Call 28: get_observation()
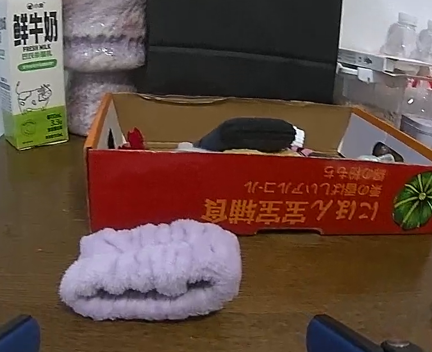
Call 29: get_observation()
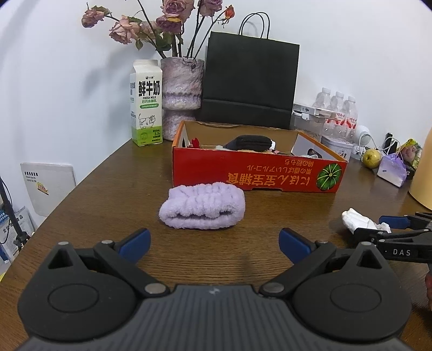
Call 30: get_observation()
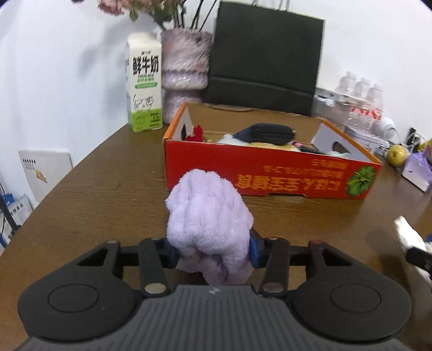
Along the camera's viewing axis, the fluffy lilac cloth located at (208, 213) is 10.8 cm out.
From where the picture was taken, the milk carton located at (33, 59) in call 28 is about 46.3 cm away.
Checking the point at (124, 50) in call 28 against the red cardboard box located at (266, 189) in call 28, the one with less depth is the red cardboard box located at (266, 189) in call 28.
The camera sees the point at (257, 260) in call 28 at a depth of 30.6 cm.
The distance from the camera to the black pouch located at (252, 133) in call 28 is 34.8 cm.
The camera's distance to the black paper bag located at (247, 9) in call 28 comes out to 51.7 cm.
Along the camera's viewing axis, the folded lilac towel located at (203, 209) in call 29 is 22.3 cm out.
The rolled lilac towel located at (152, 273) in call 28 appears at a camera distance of 21.4 cm.
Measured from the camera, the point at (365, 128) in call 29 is 59.0 cm away.
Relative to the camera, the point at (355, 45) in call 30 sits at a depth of 40.3 cm.
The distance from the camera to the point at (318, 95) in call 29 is 59.7 cm.
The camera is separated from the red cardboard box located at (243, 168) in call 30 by 23.3 cm.
